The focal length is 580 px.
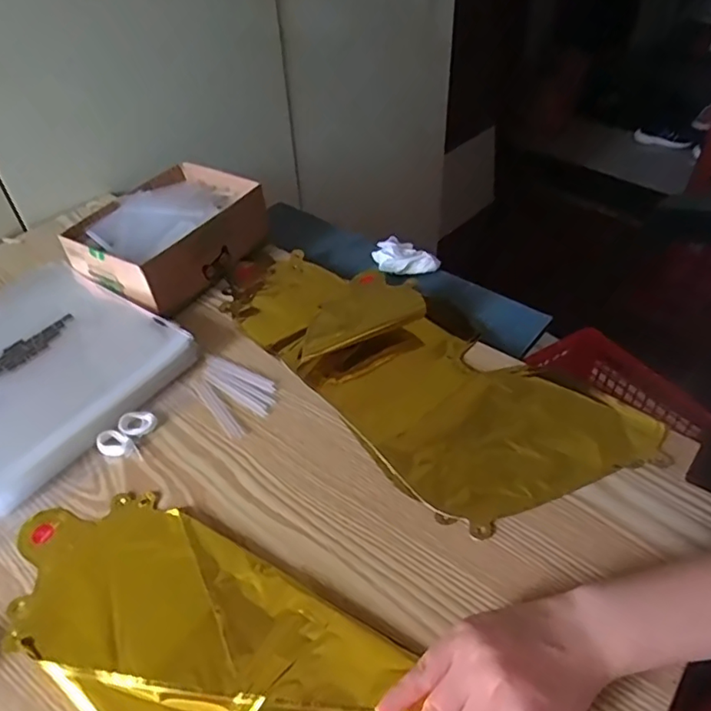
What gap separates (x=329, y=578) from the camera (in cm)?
39.9

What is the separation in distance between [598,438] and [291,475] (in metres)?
0.255

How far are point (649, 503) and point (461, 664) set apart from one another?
208 mm

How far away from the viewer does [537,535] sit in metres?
0.416

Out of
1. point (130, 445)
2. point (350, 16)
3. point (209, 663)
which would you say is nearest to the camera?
point (209, 663)

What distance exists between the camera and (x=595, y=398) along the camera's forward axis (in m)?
0.513

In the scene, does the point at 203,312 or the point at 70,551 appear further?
the point at 203,312

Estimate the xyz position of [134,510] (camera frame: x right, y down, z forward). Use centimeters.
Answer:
(-16.8, 11.8, 43.9)

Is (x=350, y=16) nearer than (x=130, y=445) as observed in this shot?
No

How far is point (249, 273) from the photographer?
0.657 meters

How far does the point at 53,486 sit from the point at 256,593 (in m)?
0.199

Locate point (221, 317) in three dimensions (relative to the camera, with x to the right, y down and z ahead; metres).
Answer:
(-0.140, -0.040, 0.605)

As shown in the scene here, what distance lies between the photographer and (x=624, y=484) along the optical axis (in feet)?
1.457

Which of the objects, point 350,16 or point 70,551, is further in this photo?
point 350,16

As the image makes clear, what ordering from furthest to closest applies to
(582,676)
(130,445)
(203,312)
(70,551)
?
(203,312) → (130,445) → (70,551) → (582,676)

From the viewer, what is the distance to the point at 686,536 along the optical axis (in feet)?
1.351

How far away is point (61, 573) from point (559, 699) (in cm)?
33.3

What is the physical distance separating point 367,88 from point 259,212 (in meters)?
0.615

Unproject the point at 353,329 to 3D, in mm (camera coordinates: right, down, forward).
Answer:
(-2, -24, 548)

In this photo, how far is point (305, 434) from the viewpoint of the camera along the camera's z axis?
48.9 cm

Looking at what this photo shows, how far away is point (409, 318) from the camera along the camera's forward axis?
549 millimetres

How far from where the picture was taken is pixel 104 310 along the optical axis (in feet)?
1.883

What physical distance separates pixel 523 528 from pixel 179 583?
24.5 cm
